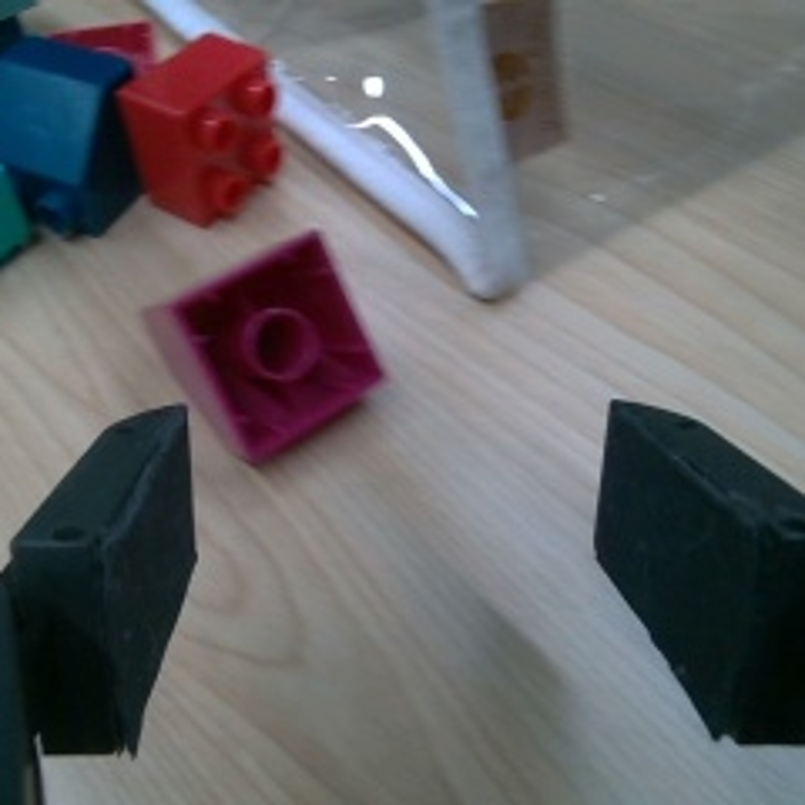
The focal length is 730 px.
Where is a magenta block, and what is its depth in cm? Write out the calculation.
Location: (263, 343)
Edges: (229, 273), (309, 432)
Apparent size = sqrt((309 - 229)^2 + (432 - 273)^2) = 178 px
Real size: about 3.3 cm
Distance from the camera = focal length * real size / apparent size = 730 * 3.3 / 178 = 13.5 cm
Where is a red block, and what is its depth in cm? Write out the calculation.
Location: (199, 105)
Edges: (184, 52), (232, 212)
Apparent size = sqrt((232 - 184)^2 + (212 - 52)^2) = 167 px
Real size: about 3.7 cm
Distance from the camera = focal length * real size / apparent size = 730 * 3.7 / 167 = 16.2 cm
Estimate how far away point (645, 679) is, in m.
0.116
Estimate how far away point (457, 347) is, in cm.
15.6
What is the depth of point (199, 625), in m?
0.122
